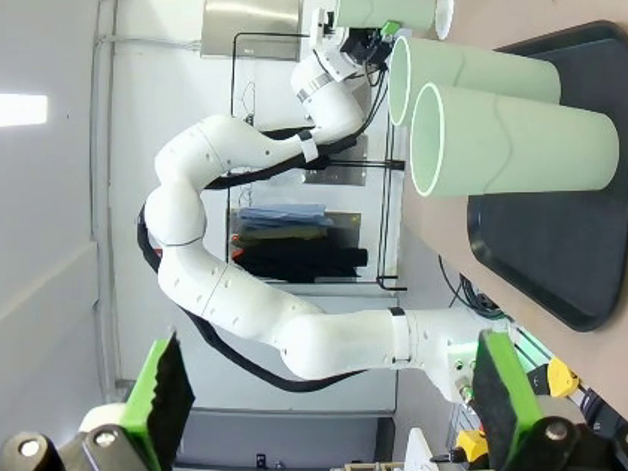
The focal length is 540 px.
- Is the mint-green cup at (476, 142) too wide to fit between the fingers when they open to 1 inch?
(A) No
(B) Yes
- (B)
- In the image, going from the mint-green cup to the black tray at (557, 246), is the direction up or down?
(A) down
(B) up
- (A)
- right or left: to end up in the horizontal centre of the frame, which way does the mint-green cup move?
(A) left
(B) right
- (A)
